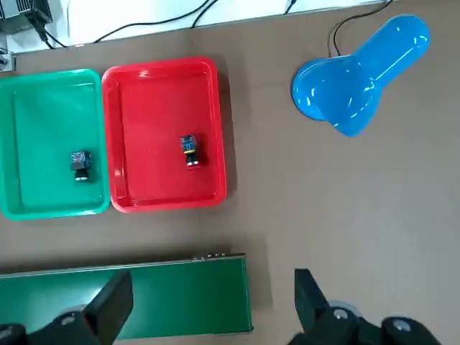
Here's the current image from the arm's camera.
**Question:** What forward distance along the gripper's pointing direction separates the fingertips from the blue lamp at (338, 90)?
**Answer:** 190 mm

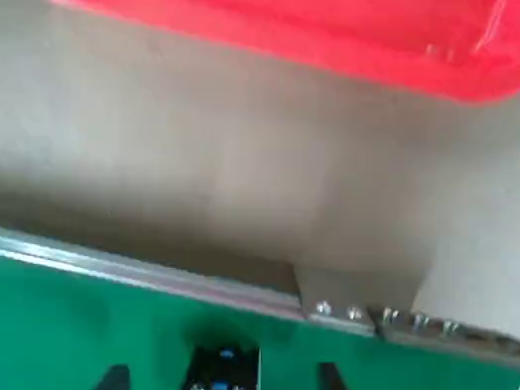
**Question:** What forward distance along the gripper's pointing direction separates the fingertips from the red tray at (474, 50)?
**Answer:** 61 mm

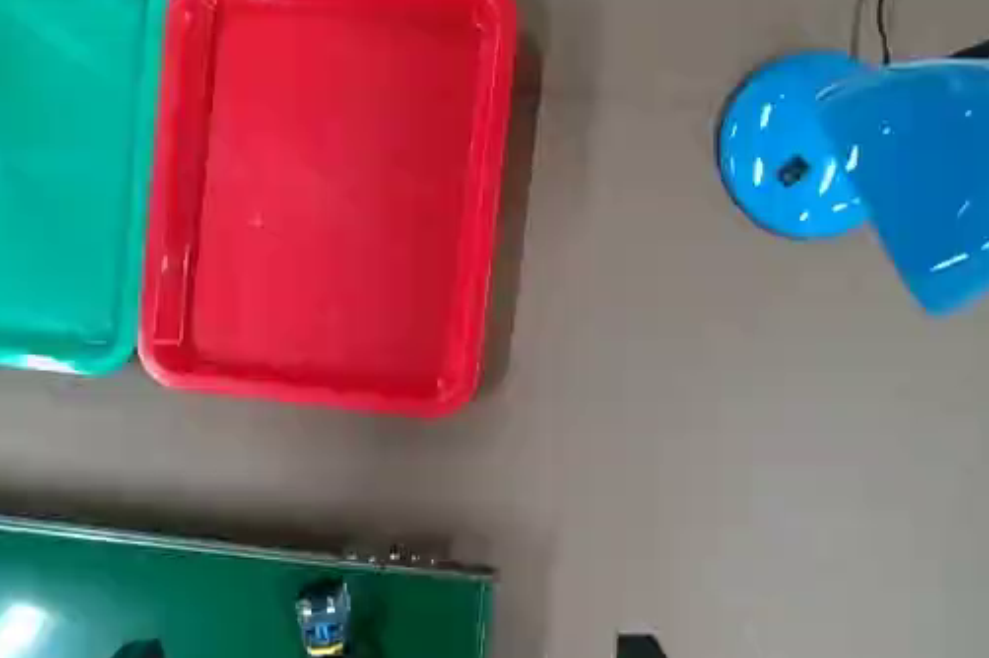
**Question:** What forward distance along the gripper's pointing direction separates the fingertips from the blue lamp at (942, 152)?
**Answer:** 147 mm

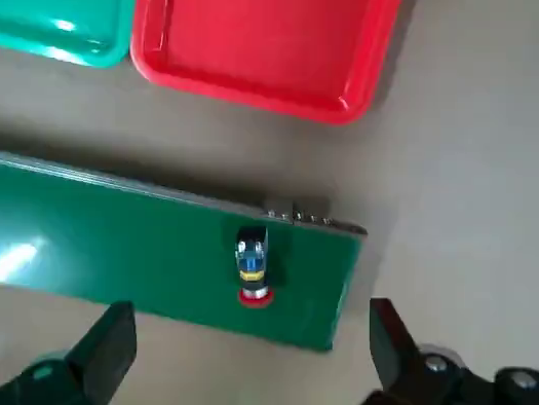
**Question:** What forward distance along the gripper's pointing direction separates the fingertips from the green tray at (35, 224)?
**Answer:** 284 mm

